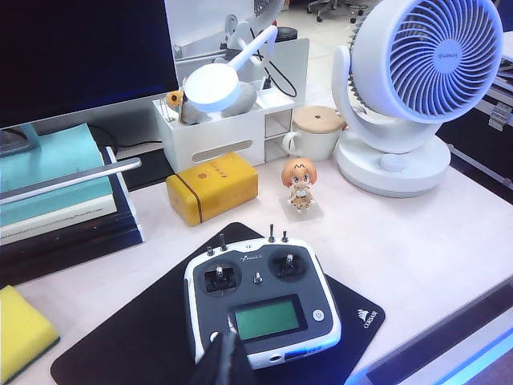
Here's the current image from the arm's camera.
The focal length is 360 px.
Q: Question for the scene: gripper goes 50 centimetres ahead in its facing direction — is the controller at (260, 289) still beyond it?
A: No.
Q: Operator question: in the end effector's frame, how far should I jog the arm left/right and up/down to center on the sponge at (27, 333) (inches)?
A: 10.4 inches to the left / 10.4 inches down.
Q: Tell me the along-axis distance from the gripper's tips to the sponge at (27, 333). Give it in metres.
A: 0.221 metres.
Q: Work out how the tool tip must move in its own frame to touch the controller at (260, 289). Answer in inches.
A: 0.1 inches to the right / 9.2 inches down / 10.3 inches forward.
